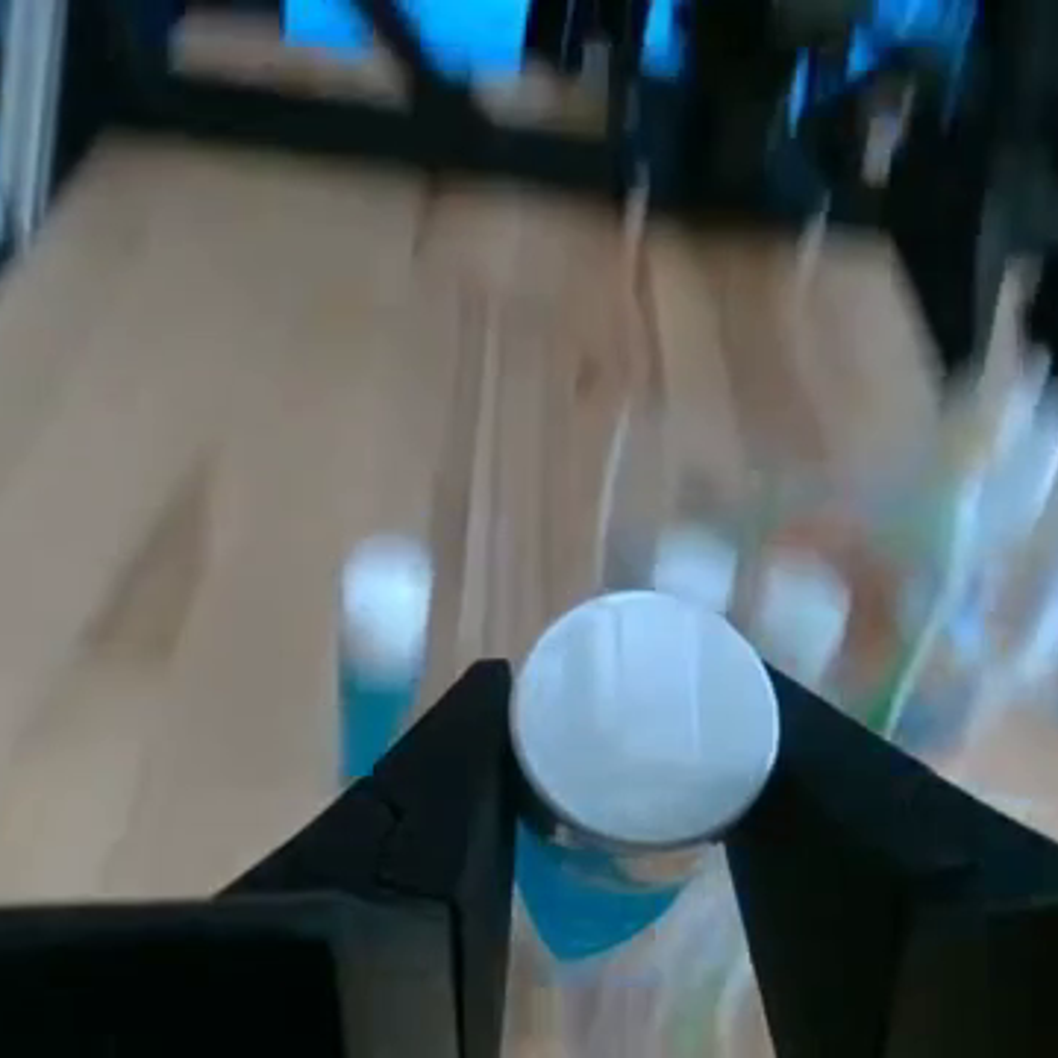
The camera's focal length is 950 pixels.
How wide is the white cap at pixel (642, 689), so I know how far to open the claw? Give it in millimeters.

21 millimeters

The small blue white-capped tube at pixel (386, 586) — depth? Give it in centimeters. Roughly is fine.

23 centimeters

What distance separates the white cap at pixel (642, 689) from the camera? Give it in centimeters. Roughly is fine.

8 centimeters

